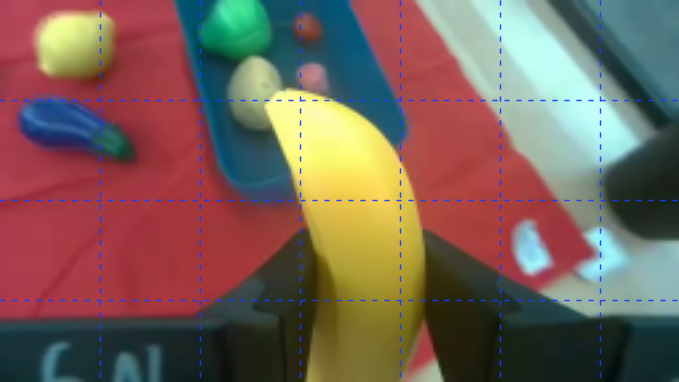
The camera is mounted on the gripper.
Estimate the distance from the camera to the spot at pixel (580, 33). 40.9 centimetres
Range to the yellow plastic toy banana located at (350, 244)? 8.5 centimetres
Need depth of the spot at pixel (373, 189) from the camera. 8.5 centimetres
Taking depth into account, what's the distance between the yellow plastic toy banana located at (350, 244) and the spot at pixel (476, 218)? 23.9 centimetres
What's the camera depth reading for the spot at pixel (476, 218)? 29.4 centimetres
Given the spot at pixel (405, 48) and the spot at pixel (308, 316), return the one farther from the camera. The spot at pixel (405, 48)
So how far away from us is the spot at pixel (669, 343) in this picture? 3.3 centimetres
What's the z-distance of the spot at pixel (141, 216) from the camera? 25.0 centimetres
